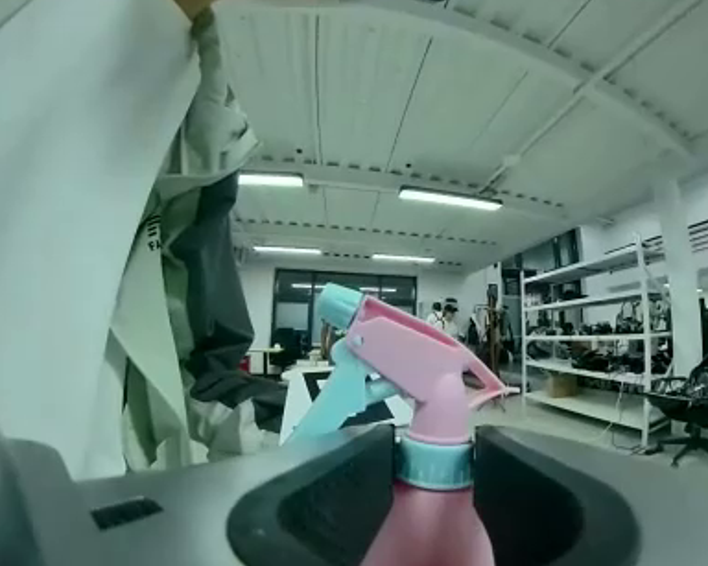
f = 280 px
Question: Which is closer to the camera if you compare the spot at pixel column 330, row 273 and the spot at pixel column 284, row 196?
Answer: The spot at pixel column 284, row 196 is closer.

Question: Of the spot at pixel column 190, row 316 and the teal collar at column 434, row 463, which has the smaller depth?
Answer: The teal collar at column 434, row 463 is in front.

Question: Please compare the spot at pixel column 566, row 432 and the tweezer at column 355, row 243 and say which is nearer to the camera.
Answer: I can't answer that: there isn't a tweezer in the photo.

